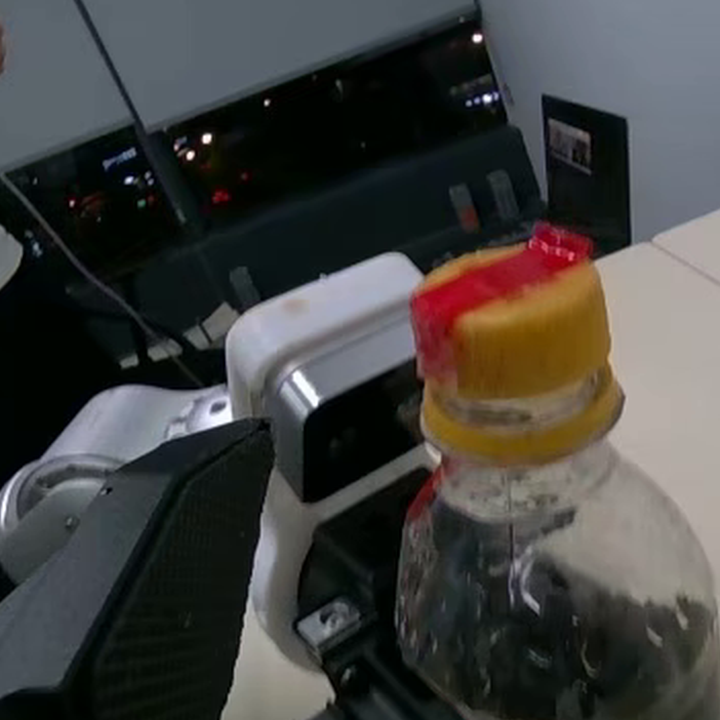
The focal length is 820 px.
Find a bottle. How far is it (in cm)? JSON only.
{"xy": [558, 595], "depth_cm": 11.6}
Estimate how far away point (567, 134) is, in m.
0.982
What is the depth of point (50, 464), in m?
0.273
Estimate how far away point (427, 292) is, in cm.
10.8
